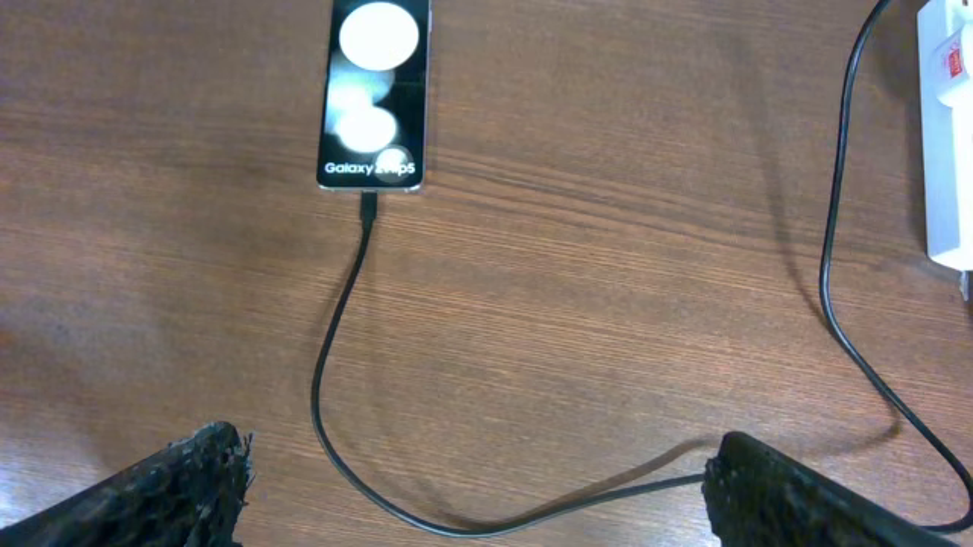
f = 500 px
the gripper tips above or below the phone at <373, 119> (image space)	below
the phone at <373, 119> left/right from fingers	7.7 centimetres to the left
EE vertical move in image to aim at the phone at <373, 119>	up
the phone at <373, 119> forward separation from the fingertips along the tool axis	28.0 centimetres
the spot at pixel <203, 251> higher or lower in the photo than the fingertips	higher
